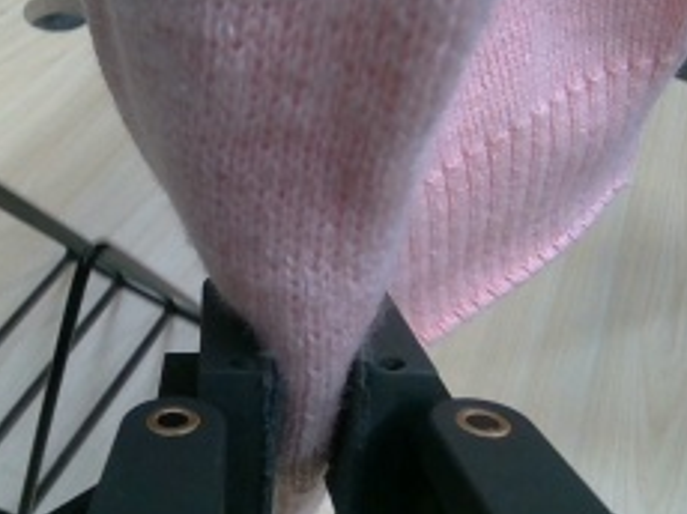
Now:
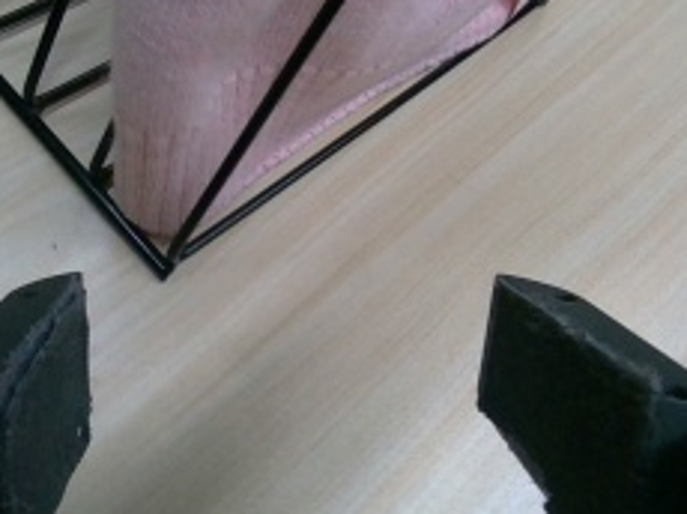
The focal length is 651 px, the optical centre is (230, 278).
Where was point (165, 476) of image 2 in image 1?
out of view
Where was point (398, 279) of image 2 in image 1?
out of view
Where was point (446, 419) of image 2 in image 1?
out of view
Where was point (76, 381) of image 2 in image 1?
on the gripper
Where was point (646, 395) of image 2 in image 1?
on the gripper
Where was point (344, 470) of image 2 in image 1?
out of view
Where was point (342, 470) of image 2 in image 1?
out of view
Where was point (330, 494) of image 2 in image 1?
out of view
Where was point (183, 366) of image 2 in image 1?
out of view
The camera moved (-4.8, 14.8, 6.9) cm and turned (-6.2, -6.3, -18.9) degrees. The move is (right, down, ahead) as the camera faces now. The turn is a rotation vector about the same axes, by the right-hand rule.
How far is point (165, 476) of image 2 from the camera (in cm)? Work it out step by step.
Match in image 1: out of view, so can't triangulate
Depth ~ 15.5 cm
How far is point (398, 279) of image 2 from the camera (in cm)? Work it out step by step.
Match in image 1: out of view, so can't triangulate
Depth ~ 18.8 cm
